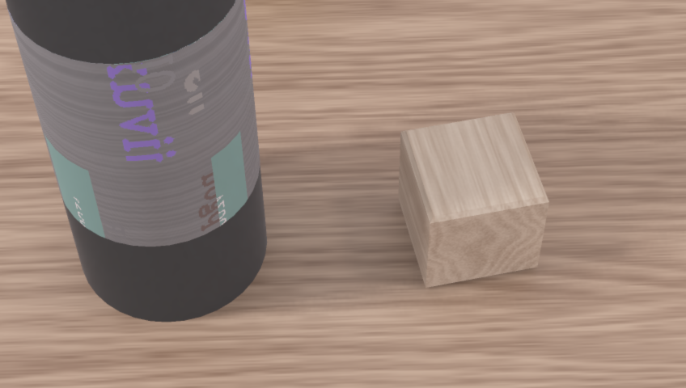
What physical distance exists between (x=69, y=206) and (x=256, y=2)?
0.471 ft

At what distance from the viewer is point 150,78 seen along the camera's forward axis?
1.076ft

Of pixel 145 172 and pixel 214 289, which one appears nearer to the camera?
pixel 145 172

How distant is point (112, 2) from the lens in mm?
306

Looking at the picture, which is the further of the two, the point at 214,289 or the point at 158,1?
the point at 214,289

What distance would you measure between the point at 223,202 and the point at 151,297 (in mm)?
44

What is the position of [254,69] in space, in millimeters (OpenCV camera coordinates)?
(-32, -44, 478)

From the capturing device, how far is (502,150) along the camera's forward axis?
0.406 meters

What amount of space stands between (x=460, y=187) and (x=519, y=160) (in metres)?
0.021

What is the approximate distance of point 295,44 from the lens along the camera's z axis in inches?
19.12

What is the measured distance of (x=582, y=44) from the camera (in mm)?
484

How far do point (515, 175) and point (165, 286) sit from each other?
10.9 cm

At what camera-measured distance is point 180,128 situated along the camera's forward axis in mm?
346

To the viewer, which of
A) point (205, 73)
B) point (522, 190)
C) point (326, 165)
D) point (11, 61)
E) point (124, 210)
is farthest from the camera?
point (11, 61)

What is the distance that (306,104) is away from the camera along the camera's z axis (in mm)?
468

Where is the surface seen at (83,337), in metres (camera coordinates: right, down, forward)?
(-0.079, 0.044, 0.410)

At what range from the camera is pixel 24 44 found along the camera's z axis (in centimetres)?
33.3
